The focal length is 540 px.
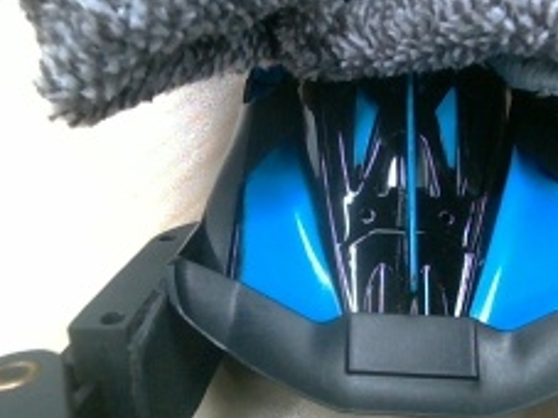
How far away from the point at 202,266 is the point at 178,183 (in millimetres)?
58

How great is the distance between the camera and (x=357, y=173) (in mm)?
80

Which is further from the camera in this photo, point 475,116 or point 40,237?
point 40,237

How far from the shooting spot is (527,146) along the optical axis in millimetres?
79

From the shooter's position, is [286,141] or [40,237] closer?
[286,141]

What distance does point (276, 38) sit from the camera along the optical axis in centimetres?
8.2

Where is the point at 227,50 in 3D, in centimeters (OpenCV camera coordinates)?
(-0.7, -2.2, 7.7)

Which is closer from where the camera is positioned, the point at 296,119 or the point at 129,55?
the point at 129,55

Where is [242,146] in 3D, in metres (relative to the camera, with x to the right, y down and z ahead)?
(-0.005, -0.010, 0.085)

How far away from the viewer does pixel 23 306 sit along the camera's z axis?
0.115 m

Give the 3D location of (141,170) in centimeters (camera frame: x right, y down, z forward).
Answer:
(-3.2, -0.9, 13.0)

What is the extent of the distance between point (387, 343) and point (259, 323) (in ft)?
0.051

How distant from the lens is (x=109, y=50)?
2.55 inches

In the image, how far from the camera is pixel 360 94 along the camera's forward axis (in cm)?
8.5

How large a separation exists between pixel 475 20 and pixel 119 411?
0.067 m

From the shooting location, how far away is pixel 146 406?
66mm

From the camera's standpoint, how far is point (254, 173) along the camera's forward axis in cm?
8.2

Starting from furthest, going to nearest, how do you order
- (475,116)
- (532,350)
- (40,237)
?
(40,237), (475,116), (532,350)

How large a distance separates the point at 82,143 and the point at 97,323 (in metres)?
0.082

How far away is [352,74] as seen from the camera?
86 millimetres

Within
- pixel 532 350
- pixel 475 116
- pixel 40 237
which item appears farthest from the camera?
pixel 40 237

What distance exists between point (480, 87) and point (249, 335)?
53 millimetres

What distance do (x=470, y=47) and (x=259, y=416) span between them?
0.073 meters
